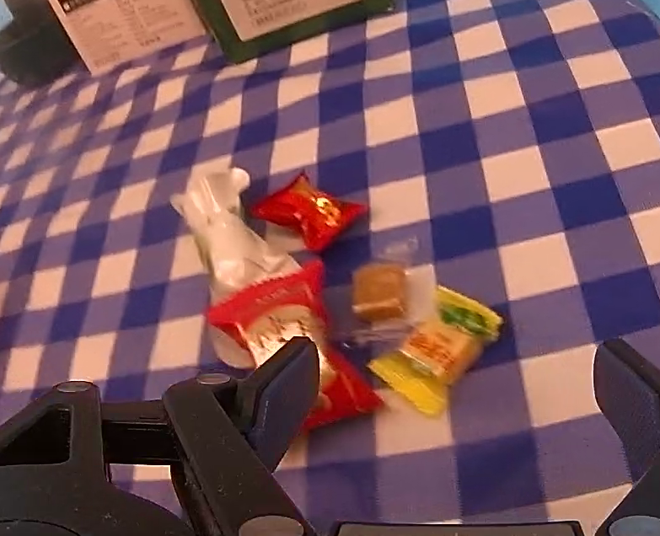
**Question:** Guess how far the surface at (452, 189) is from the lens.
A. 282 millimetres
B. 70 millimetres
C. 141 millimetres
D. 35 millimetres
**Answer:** A.

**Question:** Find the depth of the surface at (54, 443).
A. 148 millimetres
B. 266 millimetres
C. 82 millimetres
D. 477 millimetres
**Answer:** C.

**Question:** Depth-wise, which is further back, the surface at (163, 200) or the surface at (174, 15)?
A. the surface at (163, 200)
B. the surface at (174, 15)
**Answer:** B.

